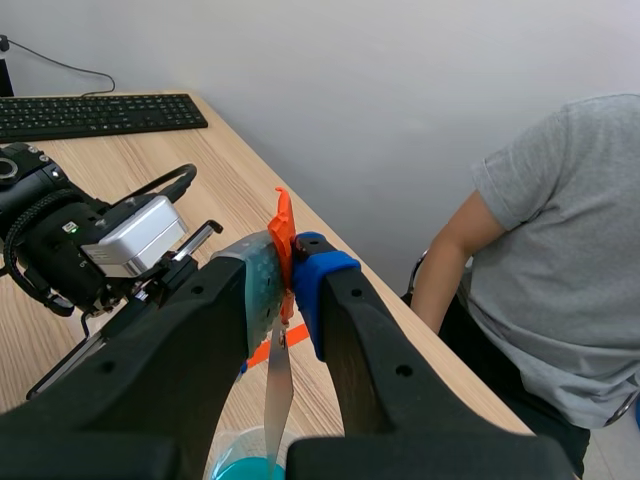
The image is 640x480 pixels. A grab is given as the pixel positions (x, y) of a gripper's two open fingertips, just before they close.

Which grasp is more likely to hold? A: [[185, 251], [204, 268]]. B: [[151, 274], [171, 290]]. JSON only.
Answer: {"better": "A", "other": "misses"}

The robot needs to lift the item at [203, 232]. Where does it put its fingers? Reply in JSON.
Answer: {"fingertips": [[179, 275], [218, 237]]}

